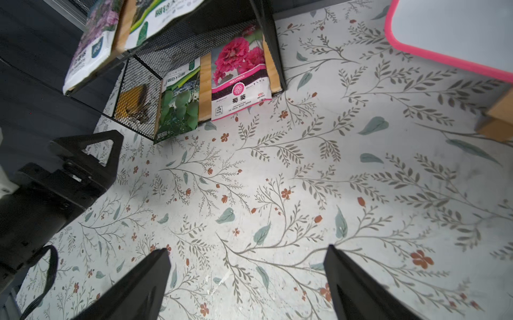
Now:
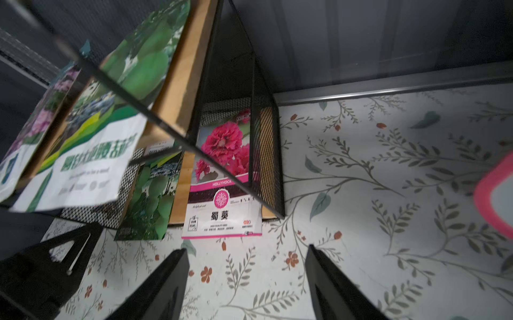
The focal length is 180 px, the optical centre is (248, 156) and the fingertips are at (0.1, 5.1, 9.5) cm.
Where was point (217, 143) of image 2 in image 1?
[228, 54]
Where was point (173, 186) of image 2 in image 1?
[195, 96]
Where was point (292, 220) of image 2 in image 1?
[285, 93]
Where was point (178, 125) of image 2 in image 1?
out of view
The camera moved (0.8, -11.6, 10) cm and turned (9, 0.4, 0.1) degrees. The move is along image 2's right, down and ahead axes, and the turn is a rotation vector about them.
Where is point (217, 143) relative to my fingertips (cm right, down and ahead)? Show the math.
In image 1: (228, 54)
Lens distortion: small, but non-square pixels can throw off triangulation
Depth by eye ≈ 29.5 cm
Right of the camera = (x − centre x) × depth / focal length = (217 − 248) × 29.5 / 180 = -5.1 cm
Down from the camera = (y − centre y) × depth / focal length = (143 − 156) × 29.5 / 180 = -2.1 cm
From the fingertips = (right, down, depth) − fingertips = (-5.1, -2.1, 29.5) − (0.1, 5.1, 9.5) = (-5.2, -7.2, 20.0) cm
Would the fingertips close on that exact spot? no
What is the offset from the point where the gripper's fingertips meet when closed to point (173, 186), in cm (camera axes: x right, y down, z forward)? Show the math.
In image 1: (195, 96)
Lens distortion: small, but non-square pixels can throw off triangulation
Depth by eye ≈ 30.0 cm
Right of the camera ≈ -12.6 cm
Down from the camera ≈ 4.6 cm
From the fingertips = (right, down, depth) − fingertips = (-12.6, 4.6, 30.0) − (0.1, 5.1, 9.5) = (-12.7, -0.5, 20.5) cm
Would the fingertips close on that exact spot? no
